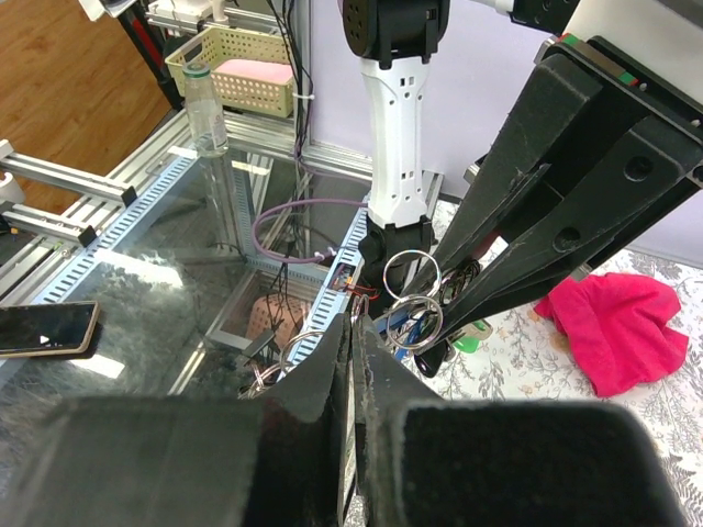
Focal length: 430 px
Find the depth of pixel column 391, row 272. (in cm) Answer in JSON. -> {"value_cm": 61.7}
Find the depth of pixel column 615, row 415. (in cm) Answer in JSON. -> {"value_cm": 3.3}
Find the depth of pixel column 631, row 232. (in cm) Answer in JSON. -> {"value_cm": 17.6}
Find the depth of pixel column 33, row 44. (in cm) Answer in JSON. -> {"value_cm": 166.2}
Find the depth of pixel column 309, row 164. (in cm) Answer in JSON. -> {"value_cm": 87.6}
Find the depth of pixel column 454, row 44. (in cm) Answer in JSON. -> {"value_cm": 67.7}
